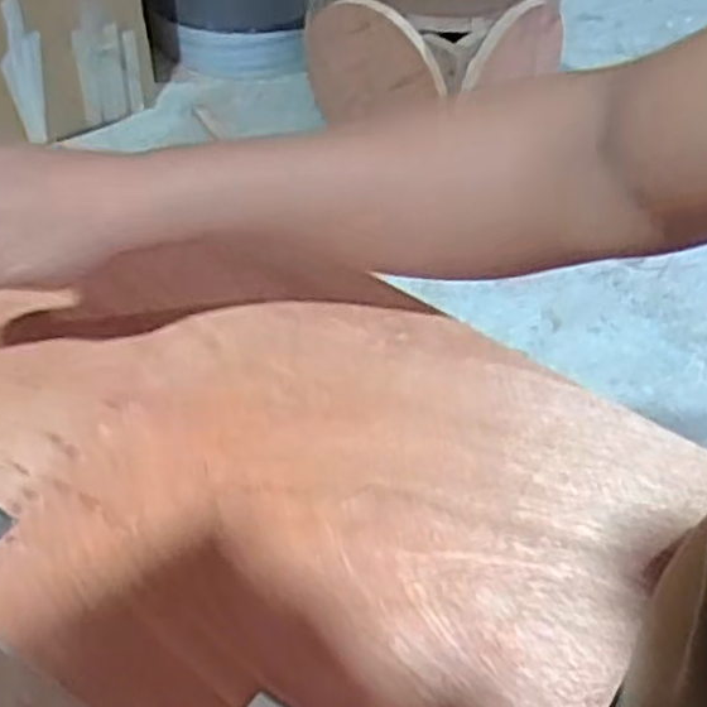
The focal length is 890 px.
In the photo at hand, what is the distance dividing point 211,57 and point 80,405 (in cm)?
125.8

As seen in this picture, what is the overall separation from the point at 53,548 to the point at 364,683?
16.0 centimetres

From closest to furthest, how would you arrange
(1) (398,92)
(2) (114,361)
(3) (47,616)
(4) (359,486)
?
(3) (47,616), (4) (359,486), (2) (114,361), (1) (398,92)

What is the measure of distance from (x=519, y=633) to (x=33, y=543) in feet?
0.763

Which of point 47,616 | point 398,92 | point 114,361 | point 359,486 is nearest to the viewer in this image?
point 47,616

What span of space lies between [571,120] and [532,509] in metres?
0.194

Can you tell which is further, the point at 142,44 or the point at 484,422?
the point at 142,44

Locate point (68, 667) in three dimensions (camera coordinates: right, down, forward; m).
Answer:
(-0.122, 0.137, 0.394)

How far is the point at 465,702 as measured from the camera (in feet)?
1.246

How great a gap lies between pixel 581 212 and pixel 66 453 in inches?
11.29

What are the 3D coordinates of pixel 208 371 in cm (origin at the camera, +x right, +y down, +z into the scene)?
(-7.8, 1.1, 50.3)

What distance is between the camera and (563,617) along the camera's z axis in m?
0.405

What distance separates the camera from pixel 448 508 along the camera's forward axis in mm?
447

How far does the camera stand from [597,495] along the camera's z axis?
0.451m

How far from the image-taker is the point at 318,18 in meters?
1.357

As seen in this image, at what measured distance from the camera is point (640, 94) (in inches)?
15.78

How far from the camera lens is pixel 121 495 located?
0.451m

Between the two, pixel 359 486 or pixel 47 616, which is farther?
pixel 359 486

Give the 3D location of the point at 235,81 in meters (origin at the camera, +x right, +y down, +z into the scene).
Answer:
(-0.204, -0.483, 1.660)

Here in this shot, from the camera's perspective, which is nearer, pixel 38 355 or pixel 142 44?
pixel 38 355

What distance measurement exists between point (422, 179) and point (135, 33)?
44.78 inches

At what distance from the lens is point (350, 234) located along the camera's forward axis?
0.471 meters

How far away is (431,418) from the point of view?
484 mm
